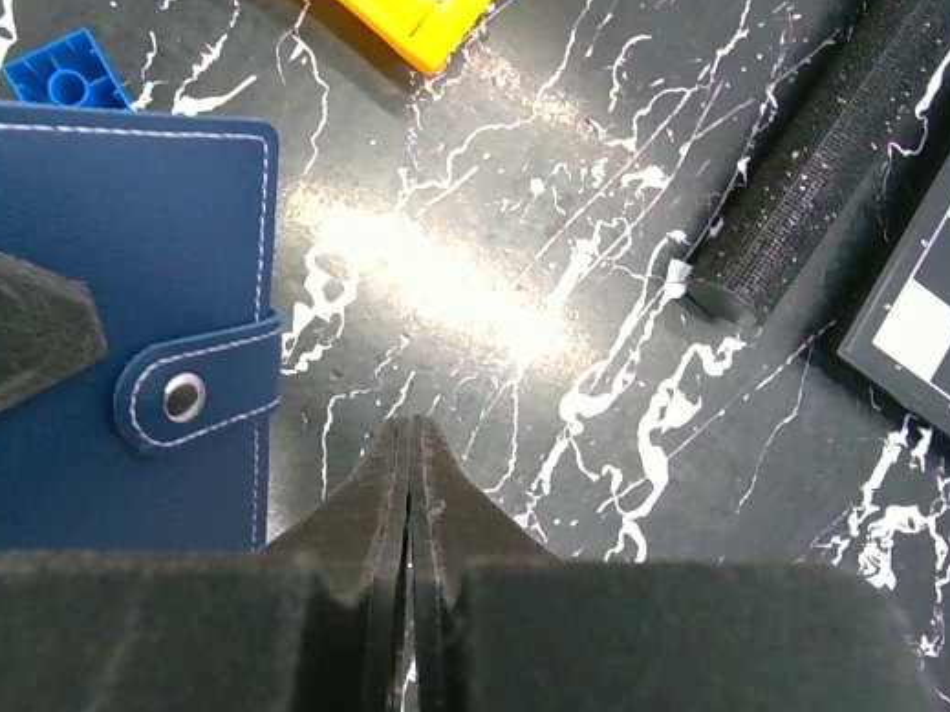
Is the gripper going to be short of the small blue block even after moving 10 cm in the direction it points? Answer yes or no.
Yes

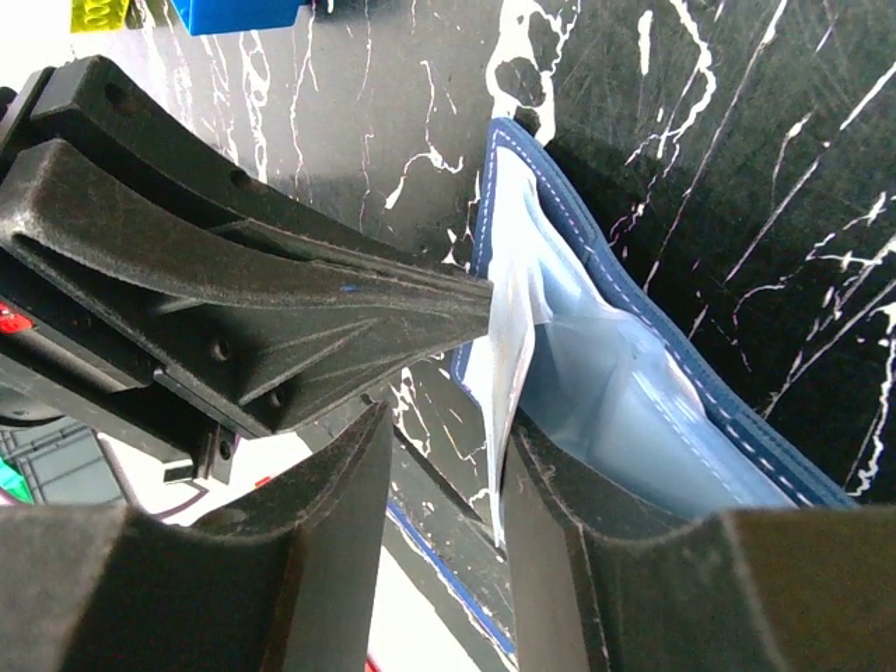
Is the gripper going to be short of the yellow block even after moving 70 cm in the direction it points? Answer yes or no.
No

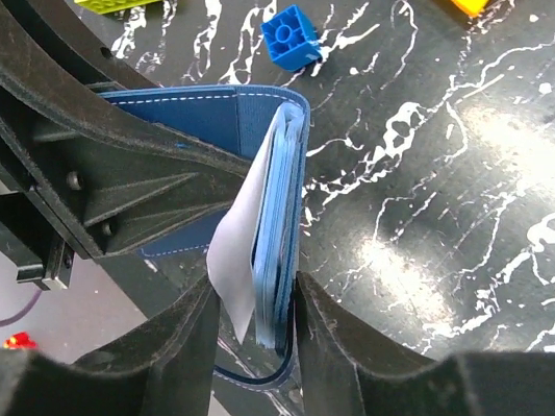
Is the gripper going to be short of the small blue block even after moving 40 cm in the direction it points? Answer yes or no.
No

